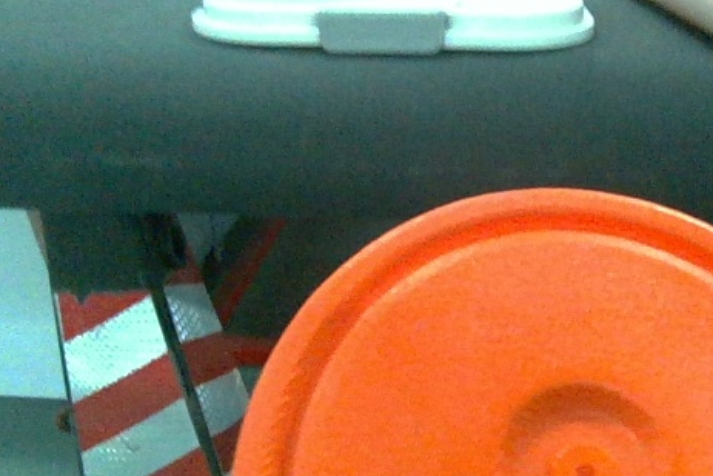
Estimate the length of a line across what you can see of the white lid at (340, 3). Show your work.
Physical size ≈ 19.1 cm
Opposite edges: (204, 3), (582, 3)
Size in pixels = 582 - 204 = 378 px
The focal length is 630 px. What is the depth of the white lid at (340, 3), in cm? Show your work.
Depth = focal length · physical size / size in pixels = 630 · 19.1 / 378 = 31.8 cm
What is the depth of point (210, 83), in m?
0.28
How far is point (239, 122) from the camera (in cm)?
28.1
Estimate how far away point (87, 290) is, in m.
0.65
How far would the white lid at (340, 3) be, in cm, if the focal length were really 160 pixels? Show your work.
Depth = focal length · physical size / size in pixels = 160 · 19.1 / 378 = 8.1 cm
